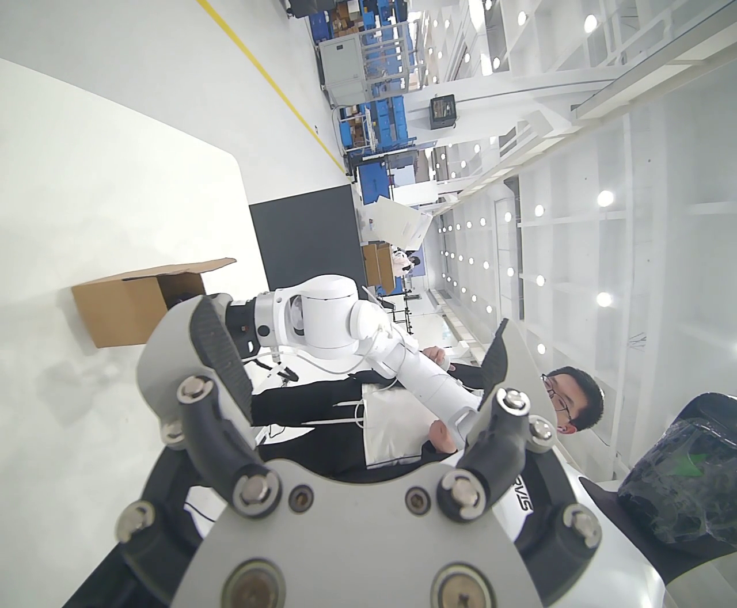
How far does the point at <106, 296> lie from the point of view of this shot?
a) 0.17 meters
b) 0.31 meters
b

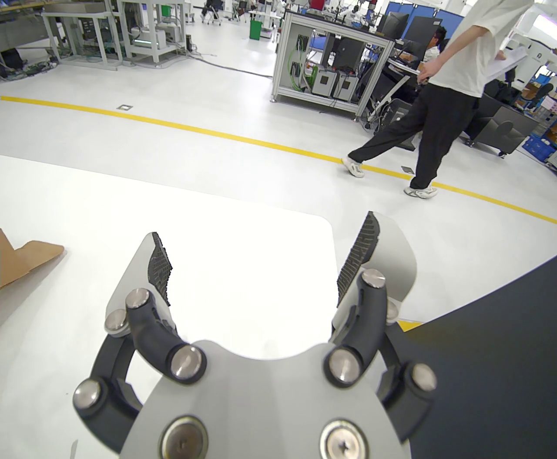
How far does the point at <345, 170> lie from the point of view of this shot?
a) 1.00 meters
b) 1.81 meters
b

